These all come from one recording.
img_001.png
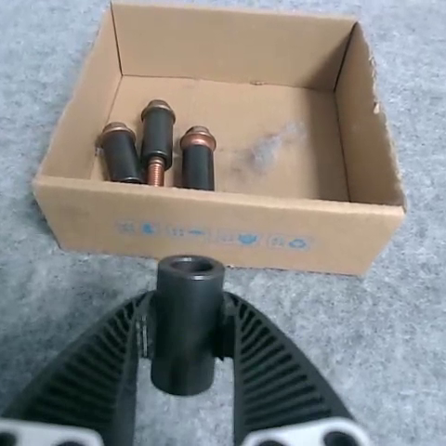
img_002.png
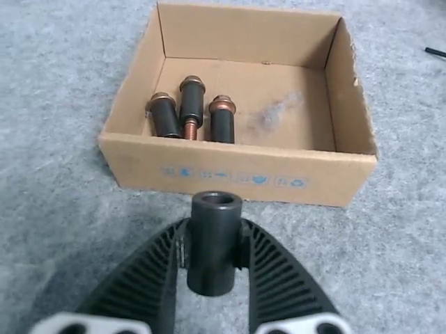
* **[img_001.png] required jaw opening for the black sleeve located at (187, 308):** 0.021 metres
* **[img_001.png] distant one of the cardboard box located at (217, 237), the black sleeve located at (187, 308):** The cardboard box
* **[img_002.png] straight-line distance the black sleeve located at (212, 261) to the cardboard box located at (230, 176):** 0.075 metres
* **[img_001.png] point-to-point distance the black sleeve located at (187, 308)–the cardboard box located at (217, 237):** 0.075 metres
